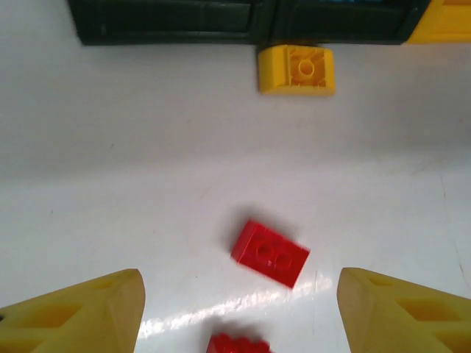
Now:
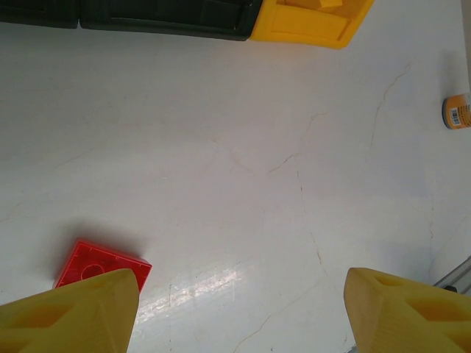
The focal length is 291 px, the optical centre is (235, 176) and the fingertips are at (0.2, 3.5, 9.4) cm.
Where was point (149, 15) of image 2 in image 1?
[323, 28]
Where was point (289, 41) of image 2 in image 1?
[448, 41]
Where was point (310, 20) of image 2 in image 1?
out of view
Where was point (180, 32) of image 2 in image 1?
[346, 41]
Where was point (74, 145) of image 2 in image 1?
[250, 141]
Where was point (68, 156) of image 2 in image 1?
[246, 149]
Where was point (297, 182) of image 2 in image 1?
[440, 187]
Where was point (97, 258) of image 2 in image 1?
[268, 238]
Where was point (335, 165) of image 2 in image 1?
out of view
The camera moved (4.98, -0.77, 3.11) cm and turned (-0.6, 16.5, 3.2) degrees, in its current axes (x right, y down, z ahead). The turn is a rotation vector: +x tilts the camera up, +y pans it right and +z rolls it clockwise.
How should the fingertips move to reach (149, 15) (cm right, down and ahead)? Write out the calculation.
In image 1: (323, 28)
Lens distortion: small
Without the rotation = (323, 28) rotated by (0.6, -16.5, -3.2) degrees = (229, 28)
Parallax in x = 229 − 149 = 80 px
Pixels from centre = 229 − 235 = -6 px
Depth = (focal length × move right − pixels from centre × move ahead) / parallax = (291 × 4.98 − (-6) × 3.11) / 80 = (1449.18 − (-18.66)) / 80 = 1467.84 / 80 = 18.3 cm
Right of the camera = (x − centre x) × depth / focal length = (149 − 235) × 18.3 / 291 = -5.4 cm
Down from the camera = (y − centre y) × depth / focal length = (15 − 176) × 18.3 / 291 = -10.1 cm
From the fingertips = (right, down, depth) − fingertips = (-5.4, -10.1, 18.3) − (0.2, 3.5, 9.4) = (-5.6, -13.6, 8.9) cm
If I closed now, would that point be between the fingertips? no
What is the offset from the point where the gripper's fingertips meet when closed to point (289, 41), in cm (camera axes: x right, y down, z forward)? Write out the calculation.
In image 1: (448, 41)
Lens distortion: small
Without the rotation = (448, 41) rotated by (0.6, -16.5, -3.2) degrees = (333, 49)
Parallax in x = 333 − 289 = 44 px
Pixels from centre = 333 − 235 = 98 px
Depth = (focal length × move right − pixels from centre × move ahead) / parallax = (291 × 4.98 − 98 × 3.11) / 44 = (1449.18 − 304.78) / 44 = 1144.4 / 44 = 26.0 cm
Right of the camera = (x − centre x) × depth / focal length = (289 − 235) × 26.0 / 291 = 4.8 cm
Down from the camera = (y − centre y) × depth / focal length = (41 − 176) × 26.0 / 291 = -12.1 cm
From the fingertips = (right, down, depth) − fingertips = (4.8, -12.1, 26.0) − (0.2, 3.5, 9.4) = (4.6, -15.6, 16.6) cm
If I closed now, would that point be between the fingertips? no
